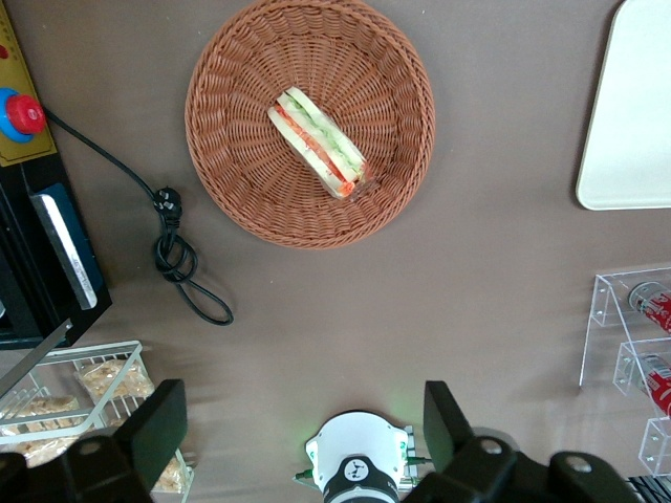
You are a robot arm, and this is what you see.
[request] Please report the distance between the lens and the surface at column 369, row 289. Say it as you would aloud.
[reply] Sixty-three centimetres
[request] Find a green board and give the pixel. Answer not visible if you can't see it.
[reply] not visible
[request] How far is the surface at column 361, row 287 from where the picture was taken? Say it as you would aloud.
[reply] Sixty-three centimetres
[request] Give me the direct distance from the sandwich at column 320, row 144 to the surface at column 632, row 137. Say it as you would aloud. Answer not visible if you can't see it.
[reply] Forty-two centimetres
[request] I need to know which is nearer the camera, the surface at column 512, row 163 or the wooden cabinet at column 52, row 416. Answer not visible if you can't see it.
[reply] not visible
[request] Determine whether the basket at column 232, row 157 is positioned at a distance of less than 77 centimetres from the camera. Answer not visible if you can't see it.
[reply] Yes
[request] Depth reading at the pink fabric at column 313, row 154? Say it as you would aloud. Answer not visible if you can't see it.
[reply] not visible
